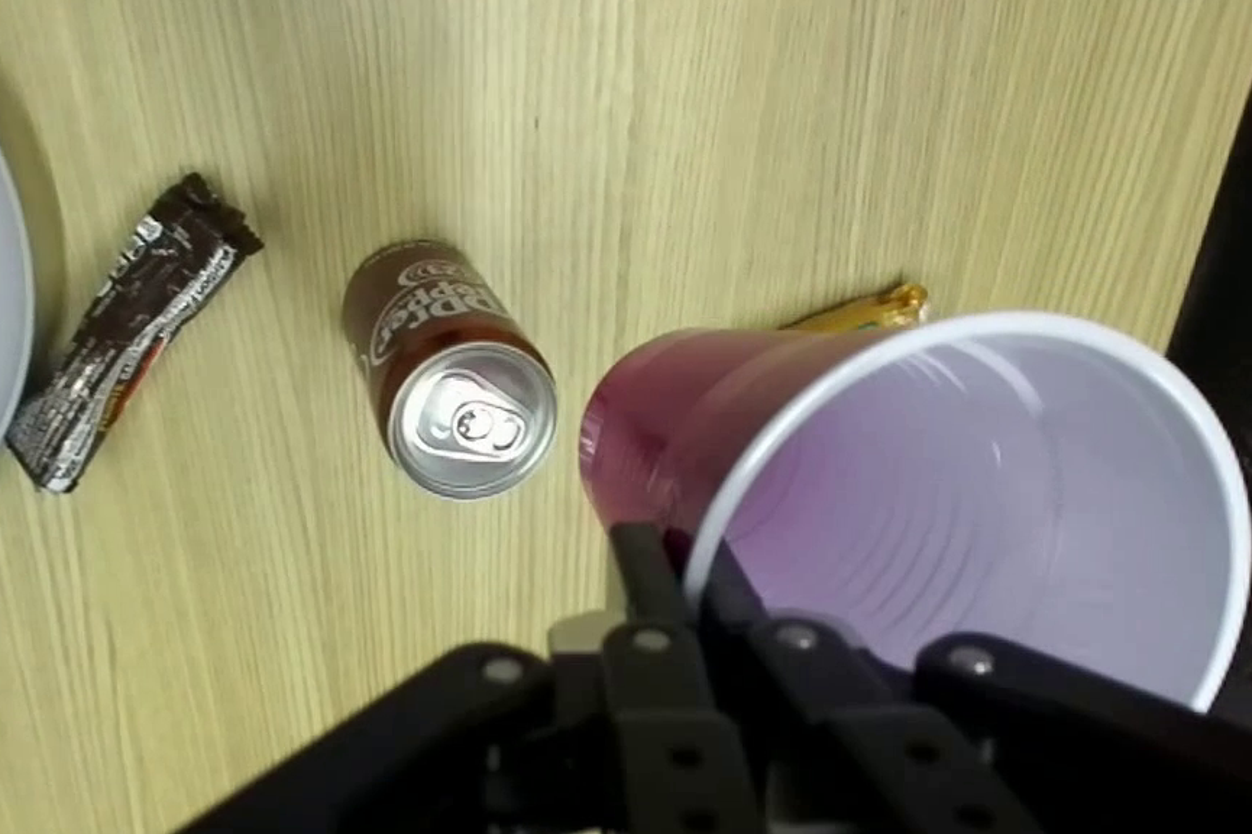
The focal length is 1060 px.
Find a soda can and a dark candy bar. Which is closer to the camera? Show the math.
Soda can: at (450, 368), depth ~ 31.5 cm
Dark candy bar: at (132, 338), depth ~ 38.2 cm
Compare the depths: 31.5 < 38.2
Answer: soda can
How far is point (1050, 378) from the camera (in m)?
0.182
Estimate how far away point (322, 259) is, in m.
0.398
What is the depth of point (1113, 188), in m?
0.450
